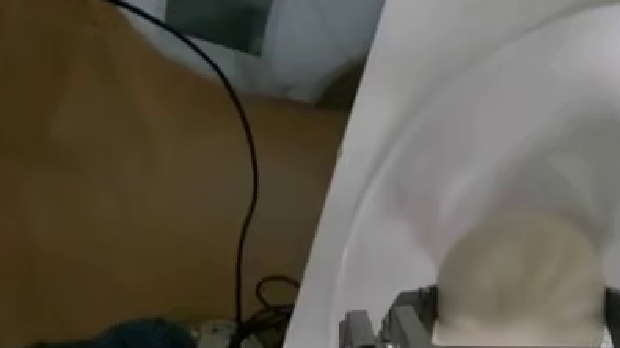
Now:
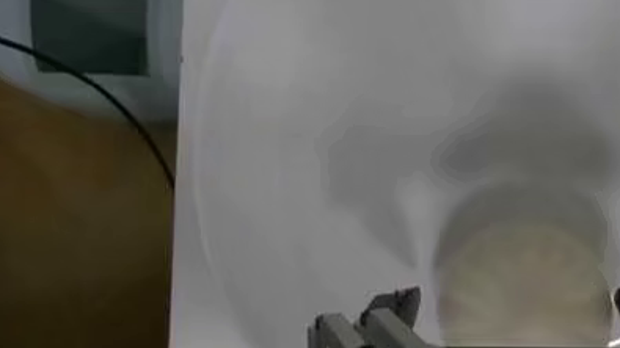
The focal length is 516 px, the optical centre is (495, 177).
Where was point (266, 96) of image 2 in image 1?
[417, 217]
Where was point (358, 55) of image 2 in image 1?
[512, 196]
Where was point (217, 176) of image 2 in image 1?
[354, 282]
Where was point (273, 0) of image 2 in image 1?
[450, 131]
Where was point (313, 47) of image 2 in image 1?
[472, 180]
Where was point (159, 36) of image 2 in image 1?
[278, 23]
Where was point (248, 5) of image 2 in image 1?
[427, 132]
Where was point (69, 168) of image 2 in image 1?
[160, 111]
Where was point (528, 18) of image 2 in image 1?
out of view
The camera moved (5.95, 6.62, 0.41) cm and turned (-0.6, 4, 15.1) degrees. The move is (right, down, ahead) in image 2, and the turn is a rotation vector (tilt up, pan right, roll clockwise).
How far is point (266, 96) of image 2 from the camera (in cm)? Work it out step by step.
Same point in image 1: (417, 217)
Lens distortion: small
Without the rotation = (417, 217) rotated by (0.6, -4, -15.1) degrees = (393, 236)
Parallax in y = 236 - 96 = 140 px
Pixels from centre = 236 - 177 = 59 px
Depth = (focal length * move down - pixels from centre * move ahead) / parallax = (516 * 6.62 - 59 * 0.41) / 140 = (3415.92 - 24.19) / 140 = 3391.73 / 140 = 24.2 cm
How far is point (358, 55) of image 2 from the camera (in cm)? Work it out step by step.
Same point in image 1: (512, 196)
Lens distortion: small
Without the rotation = (512, 196) rotated by (0.6, -4, -15.1) degrees = (480, 190)
Parallax in y = 190 - 55 = 135 px
Pixels from centre = 190 - 177 = 13 px
Depth = (focal length * move down - pixels from centre * move ahead) / parallax = (516 * 6.62 - 13 * 0.41) / 135 = (3415.92 - 5.33) / 135 = 3410.59 / 135 = 25.3 cm
